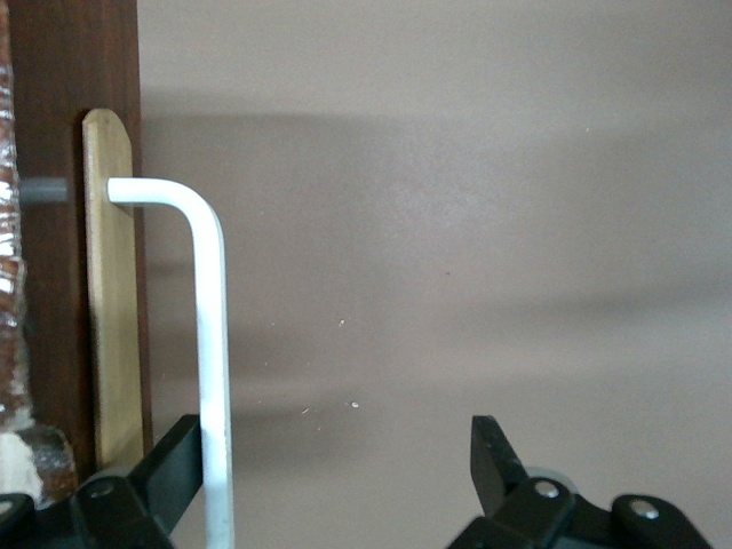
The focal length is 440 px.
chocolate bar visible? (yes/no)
No
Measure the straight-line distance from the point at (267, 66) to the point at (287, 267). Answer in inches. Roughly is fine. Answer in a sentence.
The estimated distance from the point at (287, 267) to the point at (267, 66) is 5 in.
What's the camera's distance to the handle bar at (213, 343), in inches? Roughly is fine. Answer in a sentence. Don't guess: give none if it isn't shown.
The handle bar at (213, 343) has a depth from the camera of 5 in.
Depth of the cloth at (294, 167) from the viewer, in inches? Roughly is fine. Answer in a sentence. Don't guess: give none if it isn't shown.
none
